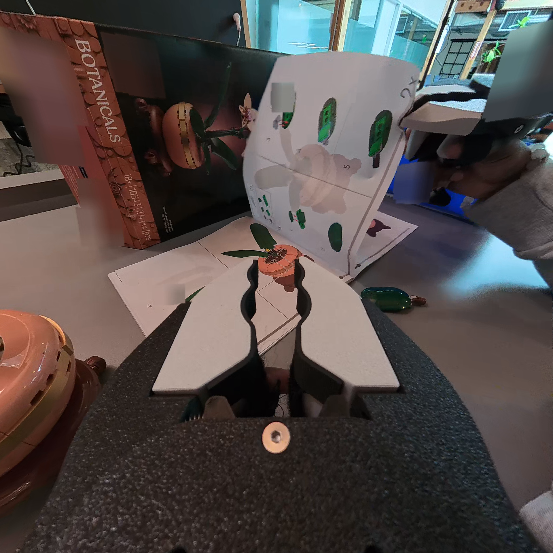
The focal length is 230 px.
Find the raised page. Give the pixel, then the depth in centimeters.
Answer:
(326, 143), 22.8 centimeters

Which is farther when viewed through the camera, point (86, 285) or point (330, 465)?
point (86, 285)

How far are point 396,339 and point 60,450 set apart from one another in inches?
6.43

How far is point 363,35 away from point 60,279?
666.4cm

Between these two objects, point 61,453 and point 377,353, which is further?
point 61,453

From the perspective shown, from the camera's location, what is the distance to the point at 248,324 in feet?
0.27

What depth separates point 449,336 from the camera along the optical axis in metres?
0.21

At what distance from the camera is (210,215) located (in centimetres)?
32.7

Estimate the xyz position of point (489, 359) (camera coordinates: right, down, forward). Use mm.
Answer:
(180, 70, 196)

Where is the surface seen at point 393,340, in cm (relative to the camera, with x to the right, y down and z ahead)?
(3.8, 2.1, 7.6)

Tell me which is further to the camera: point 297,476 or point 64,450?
point 64,450

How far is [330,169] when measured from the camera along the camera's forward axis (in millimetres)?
233

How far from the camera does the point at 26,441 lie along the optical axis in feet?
0.31

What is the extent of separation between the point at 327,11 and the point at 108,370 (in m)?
6.66

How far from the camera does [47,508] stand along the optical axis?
0.04 metres

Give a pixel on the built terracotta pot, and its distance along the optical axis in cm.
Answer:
(30, 374), 9.6 cm

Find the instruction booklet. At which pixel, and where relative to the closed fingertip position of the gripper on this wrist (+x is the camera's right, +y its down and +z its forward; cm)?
(191,278), offset (-9.1, 1.1, 10.4)

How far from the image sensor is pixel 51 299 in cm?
21.5

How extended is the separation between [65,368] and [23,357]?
1.7 centimetres

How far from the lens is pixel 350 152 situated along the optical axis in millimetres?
215
